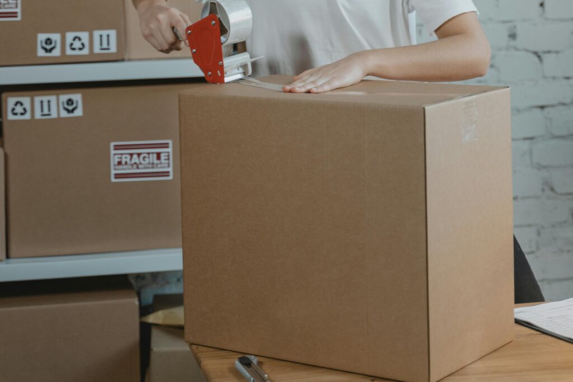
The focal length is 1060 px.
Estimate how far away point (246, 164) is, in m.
1.565
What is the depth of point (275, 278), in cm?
157.6
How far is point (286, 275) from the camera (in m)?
1.568
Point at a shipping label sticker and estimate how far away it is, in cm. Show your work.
Location: (141, 161)
Endpoints: (111, 162), (172, 159)
Size in pixels = √((172 − 111)² + (162 − 159)²) = 61 px
True size ≈ 14.5 cm
Depth = focal length × true size / size in pixels = 1060 × 14.5 / 61 = 252.0 cm
